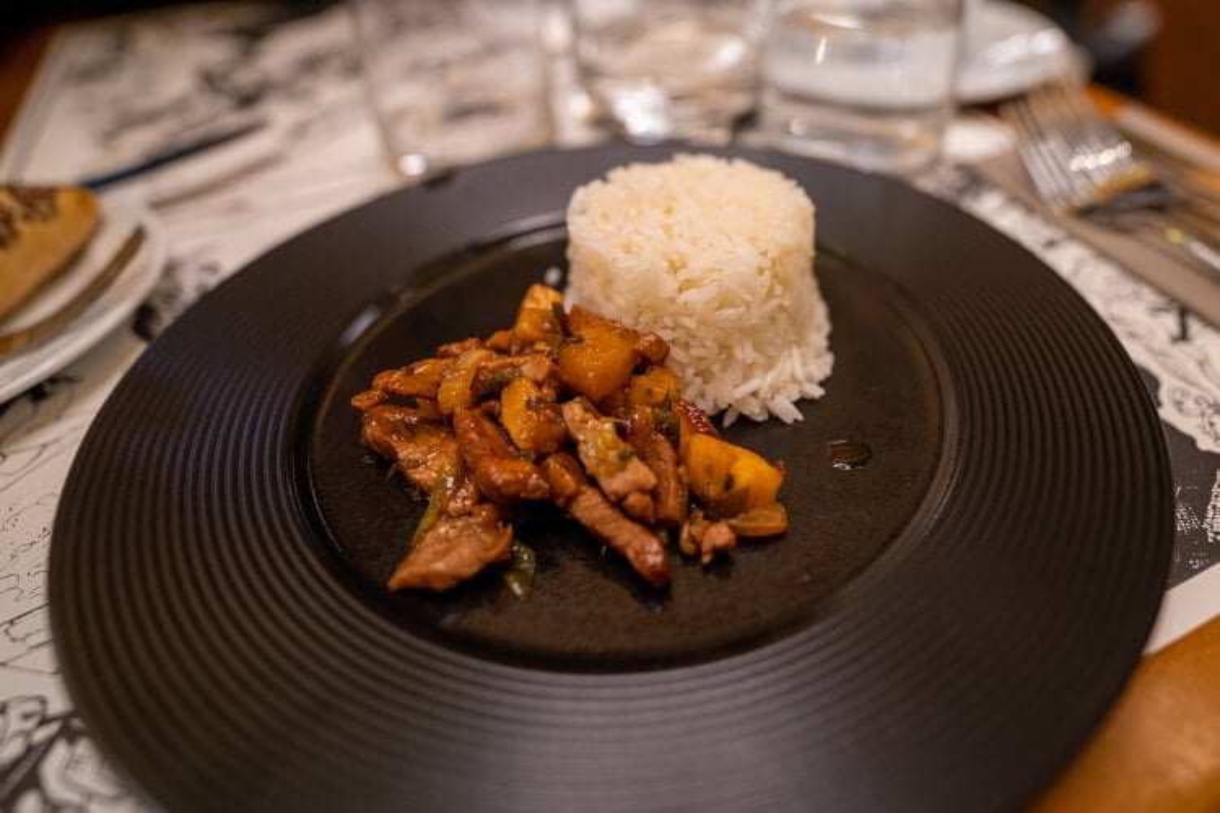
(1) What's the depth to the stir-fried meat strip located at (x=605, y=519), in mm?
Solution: 281
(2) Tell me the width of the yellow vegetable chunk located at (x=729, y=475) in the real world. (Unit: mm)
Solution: 17
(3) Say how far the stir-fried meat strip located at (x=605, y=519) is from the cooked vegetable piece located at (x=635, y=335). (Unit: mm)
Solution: 57
